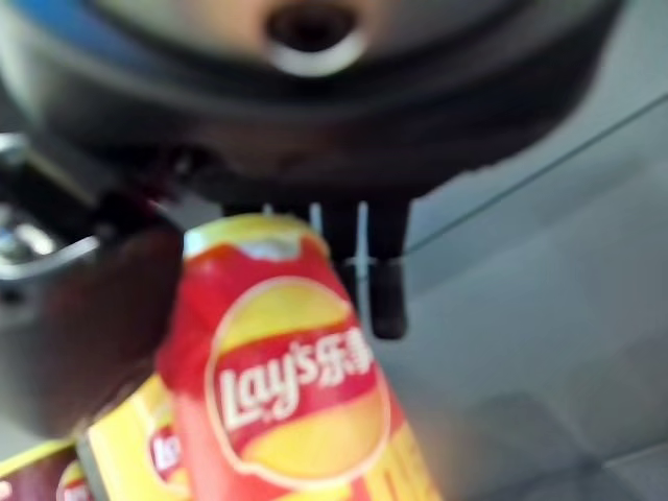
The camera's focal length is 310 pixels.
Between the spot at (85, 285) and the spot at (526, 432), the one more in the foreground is the spot at (85, 285).
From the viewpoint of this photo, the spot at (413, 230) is 0.319 m away.
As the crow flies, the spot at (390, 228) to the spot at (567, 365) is 0.236 m.
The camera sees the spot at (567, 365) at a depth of 0.258 m.
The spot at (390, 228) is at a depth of 0.128 m.
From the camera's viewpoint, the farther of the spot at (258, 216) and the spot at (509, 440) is the spot at (509, 440).
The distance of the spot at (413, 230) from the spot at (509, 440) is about 0.206 m.
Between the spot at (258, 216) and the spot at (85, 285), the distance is 0.048 m.
